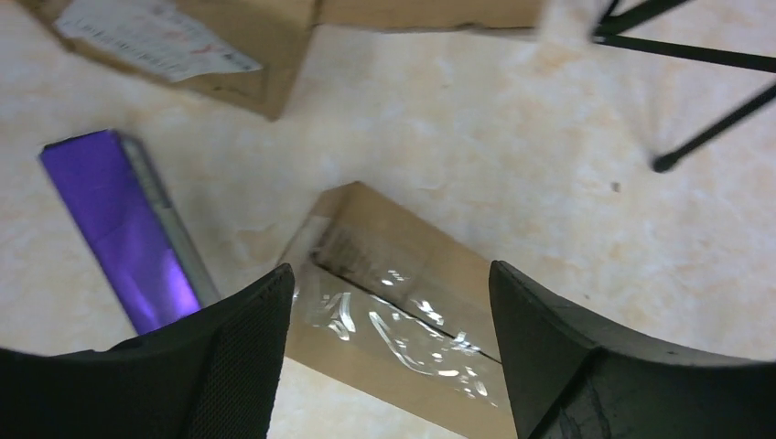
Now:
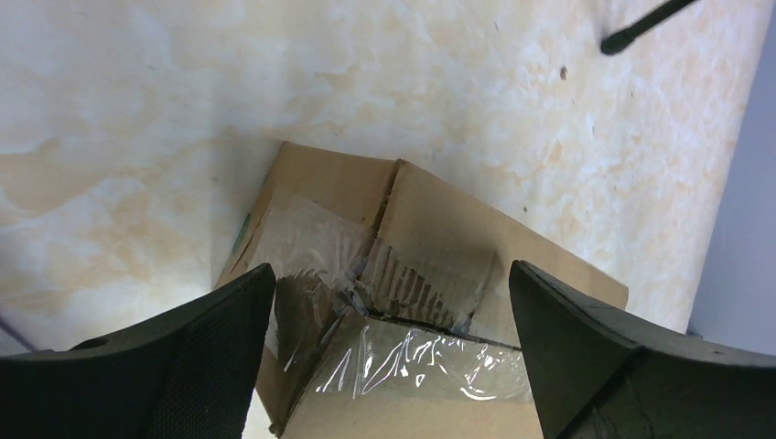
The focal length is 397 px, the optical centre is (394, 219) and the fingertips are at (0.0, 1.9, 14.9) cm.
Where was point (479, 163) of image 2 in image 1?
[541, 255]
